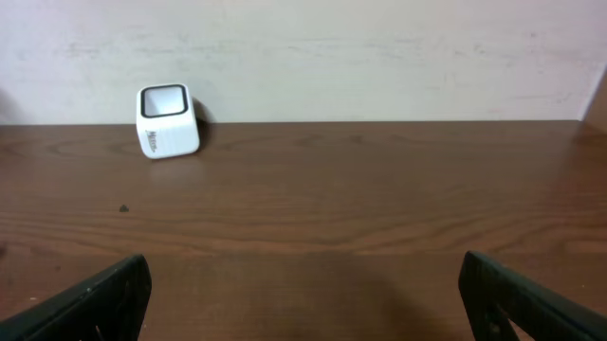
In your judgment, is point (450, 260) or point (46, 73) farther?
point (46, 73)

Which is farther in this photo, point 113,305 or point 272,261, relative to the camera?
point 272,261

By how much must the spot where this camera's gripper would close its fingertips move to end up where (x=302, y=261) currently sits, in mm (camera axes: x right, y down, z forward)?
(2, 58, 214)

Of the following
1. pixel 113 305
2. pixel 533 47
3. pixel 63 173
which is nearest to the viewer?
pixel 113 305

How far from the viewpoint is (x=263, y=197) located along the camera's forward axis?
403 millimetres

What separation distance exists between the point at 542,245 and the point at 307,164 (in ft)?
0.99

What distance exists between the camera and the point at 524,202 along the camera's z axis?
0.39 meters

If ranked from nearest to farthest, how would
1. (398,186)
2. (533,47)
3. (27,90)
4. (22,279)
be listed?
1. (22,279)
2. (398,186)
3. (533,47)
4. (27,90)

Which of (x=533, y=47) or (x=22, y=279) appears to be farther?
(x=533, y=47)

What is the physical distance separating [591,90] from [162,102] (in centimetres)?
78.7

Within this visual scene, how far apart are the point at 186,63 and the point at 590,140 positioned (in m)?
0.73

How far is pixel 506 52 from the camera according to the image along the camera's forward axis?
54.8 centimetres

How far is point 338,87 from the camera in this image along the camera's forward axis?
0.58m

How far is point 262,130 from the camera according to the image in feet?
1.92

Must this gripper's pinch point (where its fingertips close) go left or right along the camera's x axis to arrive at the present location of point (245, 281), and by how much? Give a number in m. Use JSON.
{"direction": "left", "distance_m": 0.052}

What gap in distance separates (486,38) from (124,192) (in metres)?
0.64

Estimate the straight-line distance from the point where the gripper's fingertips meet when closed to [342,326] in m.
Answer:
0.18

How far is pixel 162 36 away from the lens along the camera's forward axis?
0.54 metres

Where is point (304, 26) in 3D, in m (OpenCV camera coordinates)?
(0.007, -0.246, 0.530)

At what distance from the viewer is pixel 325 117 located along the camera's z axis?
61.4cm

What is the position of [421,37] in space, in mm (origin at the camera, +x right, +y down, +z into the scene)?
(212, -232, 537)

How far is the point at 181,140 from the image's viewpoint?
488 mm

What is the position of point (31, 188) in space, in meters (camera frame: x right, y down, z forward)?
(-0.378, 0.028, 0.428)

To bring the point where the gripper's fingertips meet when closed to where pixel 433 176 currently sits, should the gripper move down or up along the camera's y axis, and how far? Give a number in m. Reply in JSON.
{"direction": "up", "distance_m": 0.024}

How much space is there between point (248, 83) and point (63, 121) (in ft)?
1.30

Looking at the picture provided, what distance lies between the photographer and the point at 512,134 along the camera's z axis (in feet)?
1.82
